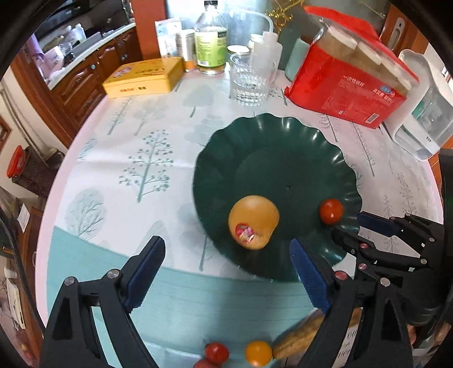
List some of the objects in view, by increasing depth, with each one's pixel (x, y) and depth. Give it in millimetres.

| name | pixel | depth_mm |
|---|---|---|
| yellow pear | [252, 220] | 161 |
| orange cherry tomato | [331, 211] | 193 |
| dark green scalloped plate | [286, 161] | 244 |
| clear glass cup | [250, 85] | 268 |
| white plastic bottle | [267, 53] | 273 |
| yellow box | [157, 76] | 276 |

